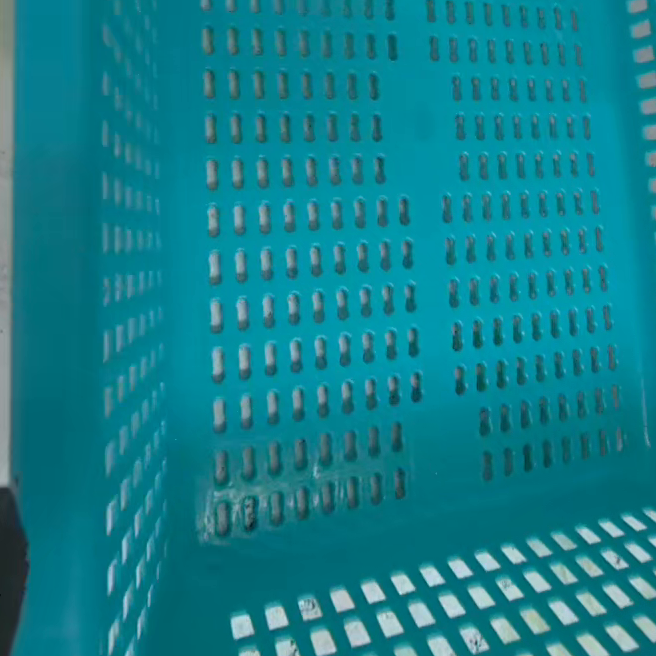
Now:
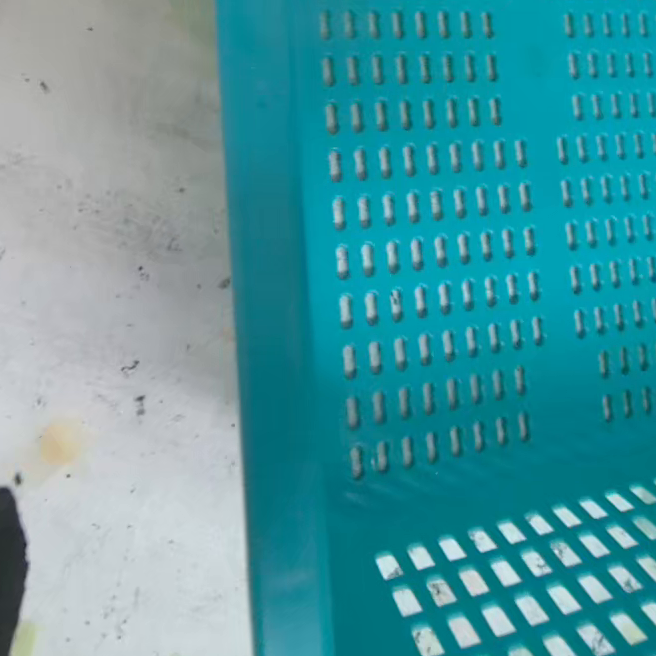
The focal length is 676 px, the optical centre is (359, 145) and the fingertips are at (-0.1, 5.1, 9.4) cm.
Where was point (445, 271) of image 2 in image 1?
[322, 325]
